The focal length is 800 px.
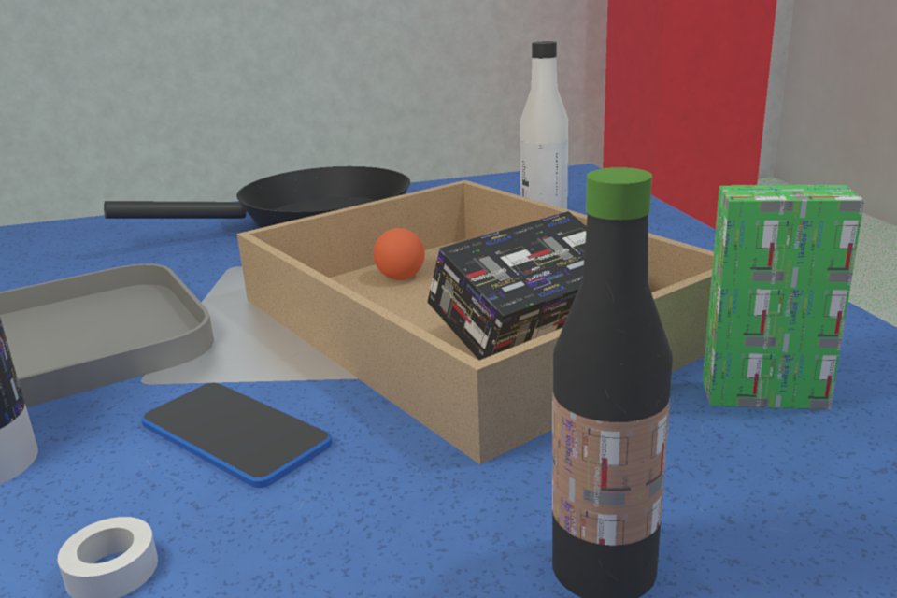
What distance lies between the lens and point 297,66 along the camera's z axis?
3.763 metres

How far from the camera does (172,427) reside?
24.15 inches

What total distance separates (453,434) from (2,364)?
0.320m

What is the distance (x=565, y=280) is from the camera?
69.5 centimetres

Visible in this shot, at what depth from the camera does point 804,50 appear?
4.158 meters

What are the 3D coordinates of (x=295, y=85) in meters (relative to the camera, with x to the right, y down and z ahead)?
(-0.722, -1.009, 3.792)

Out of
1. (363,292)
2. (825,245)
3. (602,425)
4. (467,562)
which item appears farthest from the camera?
(363,292)

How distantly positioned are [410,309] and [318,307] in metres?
0.123

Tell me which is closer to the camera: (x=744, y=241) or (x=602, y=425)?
(x=602, y=425)

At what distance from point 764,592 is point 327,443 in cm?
30.6

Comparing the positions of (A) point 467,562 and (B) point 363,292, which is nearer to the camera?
(A) point 467,562

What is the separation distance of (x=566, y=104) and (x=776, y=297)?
3695mm

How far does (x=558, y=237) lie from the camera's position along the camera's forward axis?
74.2 centimetres

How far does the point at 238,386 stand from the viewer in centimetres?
68.7

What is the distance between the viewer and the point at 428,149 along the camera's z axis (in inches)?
159.33

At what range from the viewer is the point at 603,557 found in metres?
0.427

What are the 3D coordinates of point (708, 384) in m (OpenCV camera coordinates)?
(0.204, 0.067, 0.628)

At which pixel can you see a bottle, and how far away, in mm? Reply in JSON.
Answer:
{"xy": [611, 403], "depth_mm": 390}
